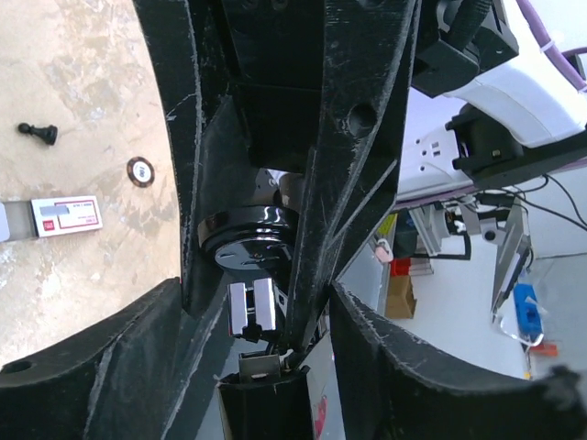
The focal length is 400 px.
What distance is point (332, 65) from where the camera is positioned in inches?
4.30

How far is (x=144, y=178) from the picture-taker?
1.614 ft

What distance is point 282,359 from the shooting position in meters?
0.12

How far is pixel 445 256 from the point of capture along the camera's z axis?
206.0 centimetres

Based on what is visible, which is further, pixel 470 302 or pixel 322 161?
pixel 470 302

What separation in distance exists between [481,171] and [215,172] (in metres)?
0.37

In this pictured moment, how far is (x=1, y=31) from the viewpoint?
380mm

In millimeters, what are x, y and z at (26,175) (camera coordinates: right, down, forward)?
(-263, -44, 374)

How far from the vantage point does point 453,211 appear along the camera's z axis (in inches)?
60.07

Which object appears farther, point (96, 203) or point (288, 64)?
point (96, 203)

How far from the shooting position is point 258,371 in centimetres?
11.8

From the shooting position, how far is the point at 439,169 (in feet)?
1.49

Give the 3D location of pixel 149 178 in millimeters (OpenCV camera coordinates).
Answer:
(-187, -54, 499)

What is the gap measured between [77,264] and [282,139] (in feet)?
1.08

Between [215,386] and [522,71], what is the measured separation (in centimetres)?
48.1

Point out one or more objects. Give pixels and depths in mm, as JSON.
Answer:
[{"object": "stapler", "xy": [262, 408], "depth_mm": 109}]

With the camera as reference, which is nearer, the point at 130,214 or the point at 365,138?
the point at 365,138

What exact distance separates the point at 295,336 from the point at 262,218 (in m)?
0.04
